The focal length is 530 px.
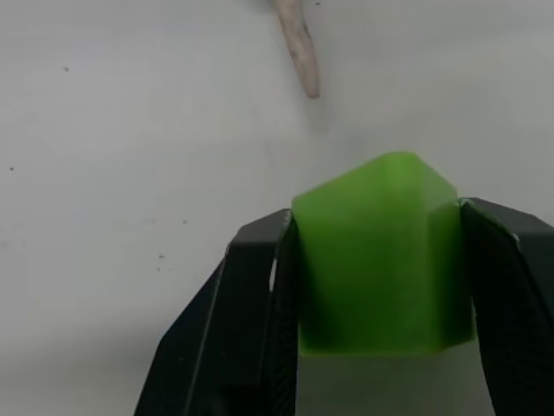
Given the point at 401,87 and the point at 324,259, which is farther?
the point at 401,87

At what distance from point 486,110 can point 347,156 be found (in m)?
0.031

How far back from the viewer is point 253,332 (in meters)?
0.065

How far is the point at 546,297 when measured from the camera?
63mm

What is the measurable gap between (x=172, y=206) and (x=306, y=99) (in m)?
0.034

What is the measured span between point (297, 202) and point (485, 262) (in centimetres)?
3.3

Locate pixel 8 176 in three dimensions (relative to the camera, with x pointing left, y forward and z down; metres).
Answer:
(0.052, 0.109, -0.006)

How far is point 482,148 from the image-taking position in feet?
0.338

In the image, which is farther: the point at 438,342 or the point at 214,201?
the point at 214,201

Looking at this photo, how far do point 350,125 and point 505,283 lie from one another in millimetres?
47

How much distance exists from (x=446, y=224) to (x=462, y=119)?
31 mm

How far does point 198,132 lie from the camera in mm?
108

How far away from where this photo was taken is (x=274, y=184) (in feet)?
0.343

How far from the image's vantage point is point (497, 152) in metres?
0.103

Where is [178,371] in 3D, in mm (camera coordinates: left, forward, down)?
(11, 64, 19)

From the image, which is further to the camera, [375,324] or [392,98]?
[392,98]

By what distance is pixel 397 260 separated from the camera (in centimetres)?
7.7

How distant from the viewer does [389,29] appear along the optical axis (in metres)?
0.111

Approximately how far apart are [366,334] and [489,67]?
2.53 inches

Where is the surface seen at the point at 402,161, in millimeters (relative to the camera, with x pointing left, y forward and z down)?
(-19, 79, -7)

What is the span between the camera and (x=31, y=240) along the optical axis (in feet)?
0.344
